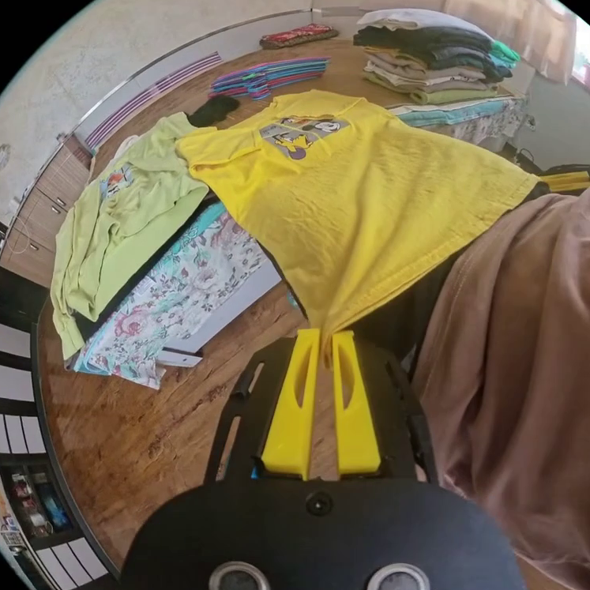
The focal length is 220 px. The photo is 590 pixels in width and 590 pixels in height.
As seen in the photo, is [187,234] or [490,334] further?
[187,234]

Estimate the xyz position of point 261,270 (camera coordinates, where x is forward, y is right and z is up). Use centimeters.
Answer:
(75.7, -11.5, 8.4)

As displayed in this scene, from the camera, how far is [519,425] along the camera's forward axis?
78 mm

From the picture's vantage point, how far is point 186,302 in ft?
1.984

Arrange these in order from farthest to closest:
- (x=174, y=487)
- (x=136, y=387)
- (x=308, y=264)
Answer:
(x=136, y=387) → (x=174, y=487) → (x=308, y=264)

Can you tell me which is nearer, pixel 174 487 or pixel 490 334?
pixel 490 334

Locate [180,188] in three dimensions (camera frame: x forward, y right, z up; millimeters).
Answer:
(411, -240, 224)

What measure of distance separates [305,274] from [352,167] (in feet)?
0.914

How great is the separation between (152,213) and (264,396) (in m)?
0.516

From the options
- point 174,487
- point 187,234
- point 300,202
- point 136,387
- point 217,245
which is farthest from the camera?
point 136,387

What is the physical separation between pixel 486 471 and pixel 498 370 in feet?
0.263

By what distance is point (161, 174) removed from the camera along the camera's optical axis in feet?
1.486

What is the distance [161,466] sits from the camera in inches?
32.71

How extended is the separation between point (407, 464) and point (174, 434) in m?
1.219

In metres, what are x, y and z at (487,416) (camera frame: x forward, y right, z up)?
(0.106, 0.140, -0.085)

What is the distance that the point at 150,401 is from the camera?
3.190 ft

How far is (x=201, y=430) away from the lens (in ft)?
2.839

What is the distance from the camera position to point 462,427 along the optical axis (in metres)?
0.123

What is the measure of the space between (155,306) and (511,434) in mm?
686

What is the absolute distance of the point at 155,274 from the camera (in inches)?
18.72

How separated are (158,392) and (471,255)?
4.315 feet

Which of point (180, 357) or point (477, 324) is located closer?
point (477, 324)

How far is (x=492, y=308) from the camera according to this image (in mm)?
131
